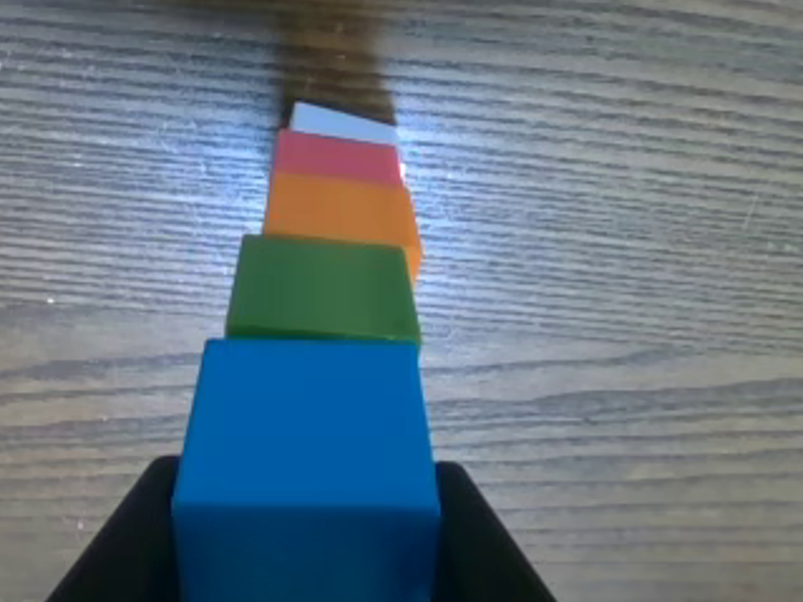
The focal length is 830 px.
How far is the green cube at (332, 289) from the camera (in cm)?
11.3
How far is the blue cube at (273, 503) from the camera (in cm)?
7.9
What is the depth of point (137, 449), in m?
0.248
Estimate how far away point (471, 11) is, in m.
0.189
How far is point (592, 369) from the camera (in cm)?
23.3
